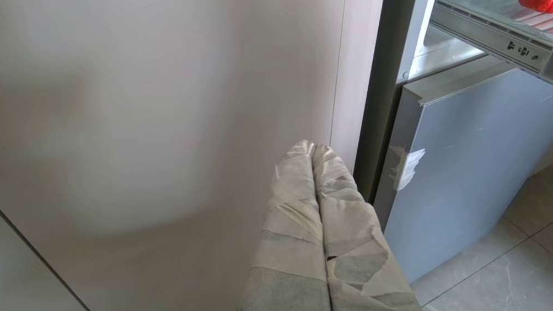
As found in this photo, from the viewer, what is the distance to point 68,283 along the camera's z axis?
0.513 m

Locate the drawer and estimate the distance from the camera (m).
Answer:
(533, 55), 0.466 m

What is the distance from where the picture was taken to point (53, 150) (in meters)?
0.389

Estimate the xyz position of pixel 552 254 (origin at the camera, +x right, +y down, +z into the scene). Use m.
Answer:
(0.948, 0.340, 1.214)

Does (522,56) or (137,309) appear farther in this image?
(137,309)

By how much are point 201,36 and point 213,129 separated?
0.413ft

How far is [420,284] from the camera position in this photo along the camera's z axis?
1135 mm

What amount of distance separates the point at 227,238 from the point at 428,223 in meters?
0.497

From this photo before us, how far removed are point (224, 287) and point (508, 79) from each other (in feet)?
2.155

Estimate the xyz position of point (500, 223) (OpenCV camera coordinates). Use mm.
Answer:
(820, 248, 1308)

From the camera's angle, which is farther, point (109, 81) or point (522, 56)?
point (522, 56)

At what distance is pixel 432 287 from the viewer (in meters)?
1.136

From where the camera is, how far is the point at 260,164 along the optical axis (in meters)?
0.566

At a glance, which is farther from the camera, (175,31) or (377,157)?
(377,157)

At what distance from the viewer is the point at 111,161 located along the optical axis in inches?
17.03

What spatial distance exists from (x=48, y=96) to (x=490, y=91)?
64.4cm

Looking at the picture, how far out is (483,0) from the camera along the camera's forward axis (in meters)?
0.652

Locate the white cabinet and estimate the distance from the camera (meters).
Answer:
(119,137), 0.419 meters

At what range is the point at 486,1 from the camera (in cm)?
65.5
